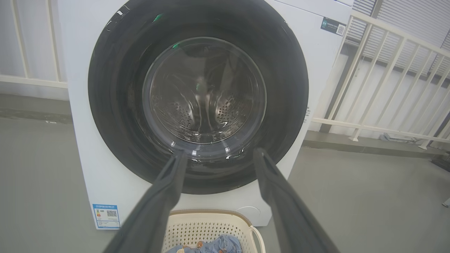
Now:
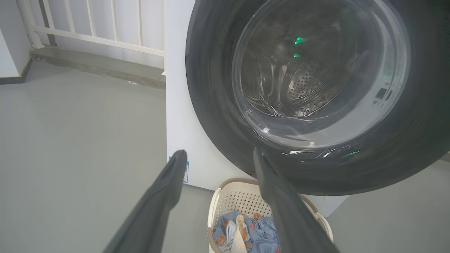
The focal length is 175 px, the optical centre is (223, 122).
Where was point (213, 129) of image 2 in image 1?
[136, 166]
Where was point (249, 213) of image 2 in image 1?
[193, 243]
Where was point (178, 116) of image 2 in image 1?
[96, 158]
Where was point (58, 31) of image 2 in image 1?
out of view
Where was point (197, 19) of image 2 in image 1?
[99, 63]
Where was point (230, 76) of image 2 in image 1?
[146, 111]
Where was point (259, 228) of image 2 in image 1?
out of view
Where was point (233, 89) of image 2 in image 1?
[151, 123]
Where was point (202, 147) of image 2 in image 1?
[130, 186]
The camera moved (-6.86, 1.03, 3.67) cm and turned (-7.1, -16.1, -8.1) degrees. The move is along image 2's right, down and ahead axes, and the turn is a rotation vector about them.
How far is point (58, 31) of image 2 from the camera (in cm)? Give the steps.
In image 1: out of view, so can't triangulate
Depth by eye ≈ 116.1 cm
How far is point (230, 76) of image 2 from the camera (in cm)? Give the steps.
In image 1: (146, 111)
Lens distortion: small
Corrected for the turn = (146, 111) rotated by (7.1, 16.1, 8.1) degrees = (202, 84)
Shift in x = 202 − 230 = -28 px
Pixels from centre = 202 − 223 = -21 px
Depth = (focal length × move right − pixels from centre × move ahead) / shift = (175 × (-6.86) − (-21) × 3.67) / (-28) = (-1200.5 − (-77.07)) / (-28) = -1123.43 / (-28) = 40.1 cm
